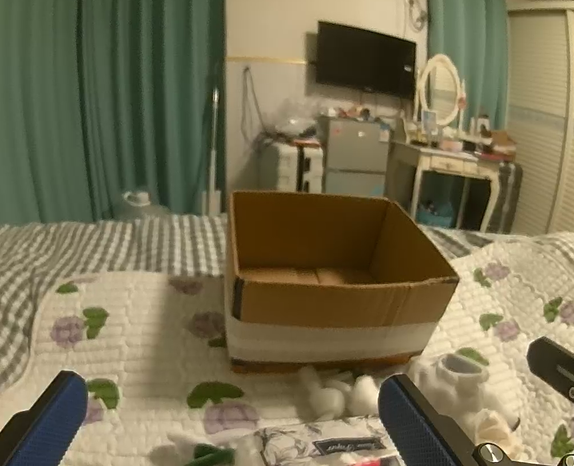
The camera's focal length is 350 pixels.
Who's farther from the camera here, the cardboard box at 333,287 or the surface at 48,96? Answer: the surface at 48,96
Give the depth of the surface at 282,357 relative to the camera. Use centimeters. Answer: 30.0 centimeters
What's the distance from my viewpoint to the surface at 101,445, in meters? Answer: 0.215 meters
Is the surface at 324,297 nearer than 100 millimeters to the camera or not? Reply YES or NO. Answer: NO
